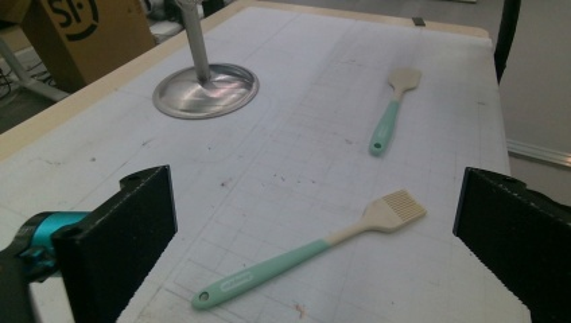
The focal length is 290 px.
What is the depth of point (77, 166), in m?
0.312
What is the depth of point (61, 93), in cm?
142.8
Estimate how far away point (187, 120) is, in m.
0.365
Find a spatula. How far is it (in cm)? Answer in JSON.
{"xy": [395, 210], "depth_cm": 25.7}
